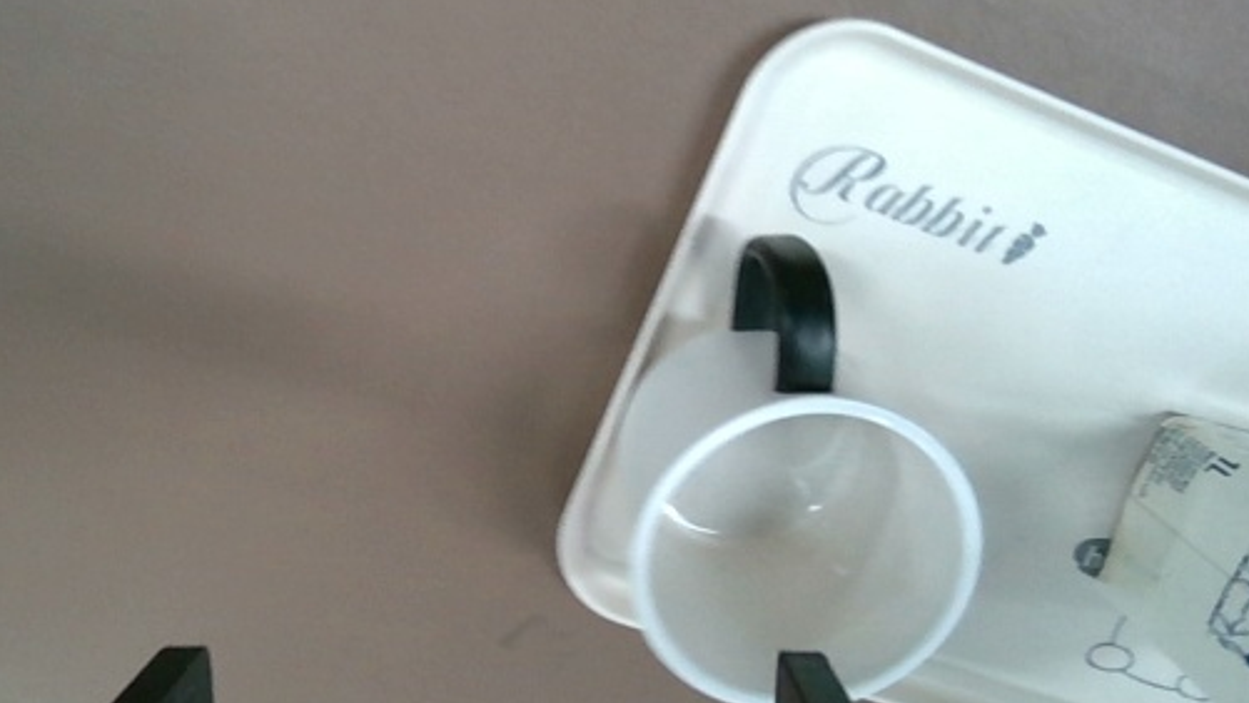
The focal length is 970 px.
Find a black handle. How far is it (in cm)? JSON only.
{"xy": [781, 280], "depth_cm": 25.8}
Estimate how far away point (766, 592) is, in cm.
32.1
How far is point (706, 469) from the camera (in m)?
0.341
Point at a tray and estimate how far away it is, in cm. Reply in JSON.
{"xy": [1058, 280], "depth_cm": 32.8}
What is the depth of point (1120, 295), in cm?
33.0
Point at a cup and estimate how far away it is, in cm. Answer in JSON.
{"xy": [808, 522], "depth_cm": 34.5}
